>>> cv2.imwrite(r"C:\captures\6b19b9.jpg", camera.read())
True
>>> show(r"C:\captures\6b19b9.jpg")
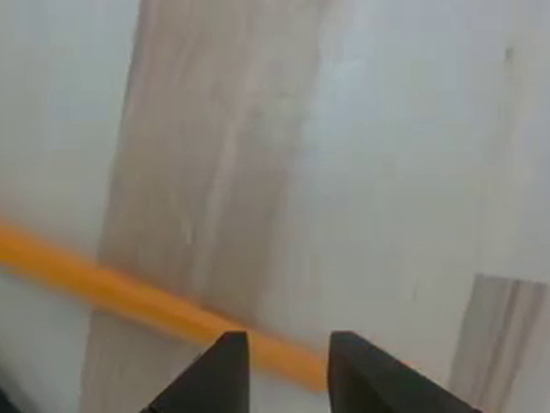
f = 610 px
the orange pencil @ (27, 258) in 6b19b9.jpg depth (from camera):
114 millimetres
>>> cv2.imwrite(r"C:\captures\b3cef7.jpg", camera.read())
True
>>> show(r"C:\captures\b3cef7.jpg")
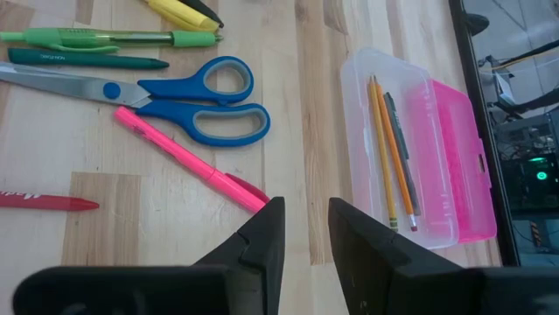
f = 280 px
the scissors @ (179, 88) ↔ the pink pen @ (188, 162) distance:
54 millimetres
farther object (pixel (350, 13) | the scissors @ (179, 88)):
Pixel (350, 13)
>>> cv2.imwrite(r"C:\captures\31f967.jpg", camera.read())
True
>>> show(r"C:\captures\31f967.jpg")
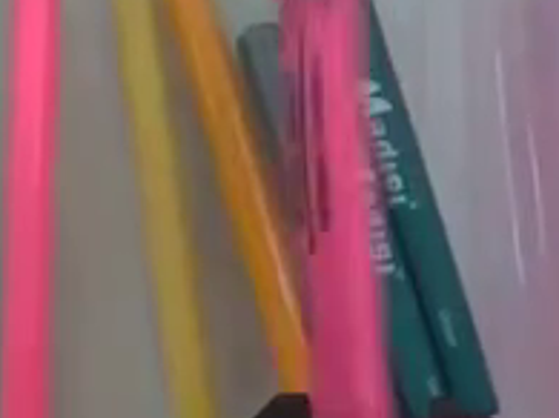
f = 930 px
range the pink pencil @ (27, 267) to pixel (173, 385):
30 millimetres
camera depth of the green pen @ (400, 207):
154 millimetres
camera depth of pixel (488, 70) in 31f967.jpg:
161 millimetres
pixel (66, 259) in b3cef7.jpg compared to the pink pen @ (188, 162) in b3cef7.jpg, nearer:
Pixel (66, 259) in b3cef7.jpg
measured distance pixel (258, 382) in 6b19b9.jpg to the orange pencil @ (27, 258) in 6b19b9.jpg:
57 millimetres
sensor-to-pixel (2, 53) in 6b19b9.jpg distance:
109 millimetres
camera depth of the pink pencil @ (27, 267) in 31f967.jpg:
149 millimetres
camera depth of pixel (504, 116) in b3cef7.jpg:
2797 millimetres
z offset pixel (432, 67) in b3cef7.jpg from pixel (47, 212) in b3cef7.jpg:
307 millimetres
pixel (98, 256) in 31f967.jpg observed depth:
156 millimetres
